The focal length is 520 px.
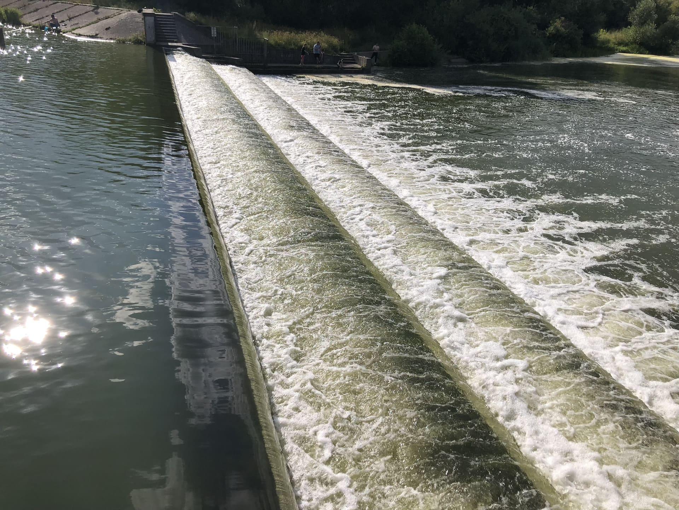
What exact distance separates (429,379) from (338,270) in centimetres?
169

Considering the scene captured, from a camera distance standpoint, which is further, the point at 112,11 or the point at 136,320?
the point at 112,11

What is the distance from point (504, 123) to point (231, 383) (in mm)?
11743

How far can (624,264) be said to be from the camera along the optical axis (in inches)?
247

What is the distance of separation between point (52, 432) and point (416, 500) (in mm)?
2244

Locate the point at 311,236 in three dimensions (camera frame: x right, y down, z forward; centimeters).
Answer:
(-31, -20, 584)

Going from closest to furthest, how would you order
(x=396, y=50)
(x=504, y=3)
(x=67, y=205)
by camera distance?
(x=67, y=205) → (x=396, y=50) → (x=504, y=3)

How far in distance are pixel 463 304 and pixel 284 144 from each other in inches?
232

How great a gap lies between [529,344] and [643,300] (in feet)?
6.38

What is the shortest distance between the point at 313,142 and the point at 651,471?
7786mm

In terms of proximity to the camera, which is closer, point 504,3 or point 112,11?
point 112,11

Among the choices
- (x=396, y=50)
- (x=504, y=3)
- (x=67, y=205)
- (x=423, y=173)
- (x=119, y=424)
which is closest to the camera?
(x=119, y=424)

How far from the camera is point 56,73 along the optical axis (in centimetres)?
1398

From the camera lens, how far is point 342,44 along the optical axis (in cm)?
2675

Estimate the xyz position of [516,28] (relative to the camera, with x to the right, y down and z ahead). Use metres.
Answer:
(10.06, -12.81, 29.47)

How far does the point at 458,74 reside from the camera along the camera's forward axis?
23.9 meters

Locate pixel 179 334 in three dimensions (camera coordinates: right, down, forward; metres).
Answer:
(-1.29, 0.64, 4.18)

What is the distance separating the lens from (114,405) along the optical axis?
11.4 ft

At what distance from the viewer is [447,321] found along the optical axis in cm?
491

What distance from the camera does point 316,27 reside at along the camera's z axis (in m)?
31.5

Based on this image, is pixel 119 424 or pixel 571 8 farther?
pixel 571 8

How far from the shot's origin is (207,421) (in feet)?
11.1

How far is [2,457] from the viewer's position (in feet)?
9.84
